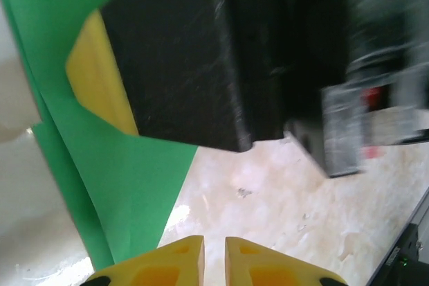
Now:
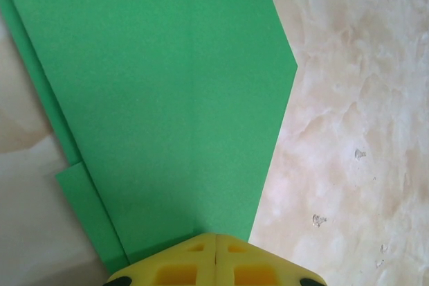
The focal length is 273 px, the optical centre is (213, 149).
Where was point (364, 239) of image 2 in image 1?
[287, 209]
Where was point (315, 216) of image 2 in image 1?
[240, 189]
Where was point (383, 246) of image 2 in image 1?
[306, 214]
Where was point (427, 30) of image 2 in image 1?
hidden
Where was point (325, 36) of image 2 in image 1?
hidden
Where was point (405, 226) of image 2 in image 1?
[329, 199]
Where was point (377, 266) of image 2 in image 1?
[299, 230]
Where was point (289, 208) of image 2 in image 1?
[217, 183]
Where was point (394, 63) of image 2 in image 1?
hidden
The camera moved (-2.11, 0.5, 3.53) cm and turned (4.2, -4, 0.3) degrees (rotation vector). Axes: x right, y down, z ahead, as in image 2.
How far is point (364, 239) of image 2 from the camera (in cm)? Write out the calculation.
Same point in image 1: (287, 209)
Lens distortion: small
Corrected for the turn = (287, 209) rotated by (-4.2, 4, -0.3) degrees = (310, 231)
Parallax in x = 310 − 364 = -54 px
Pixels from centre = 310 − 213 = 97 px
Depth = (focal length × move right − pixels from centre × move ahead) ÷ parallax = (273 × (-2.11) − 97 × 3.53) ÷ (-54) = (-576.03 − 342.41) ÷ (-54) = -918.44 ÷ (-54) = 17.0 cm
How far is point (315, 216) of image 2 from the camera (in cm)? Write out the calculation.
Same point in image 1: (240, 189)
Lens distortion: small
Corrected for the turn = (240, 189) rotated by (-4.2, 4, -0.3) degrees = (260, 210)
Parallax in x = 260 − 315 = -55 px
Pixels from centre = 260 − 213 = 47 px
Depth = (focal length × move right − pixels from centre × move ahead) ÷ parallax = (273 × (-2.11) − 47 × 3.53) ÷ (-55) = (-576.03 − 165.91) ÷ (-55) = -741.94 ÷ (-55) = 13.5 cm
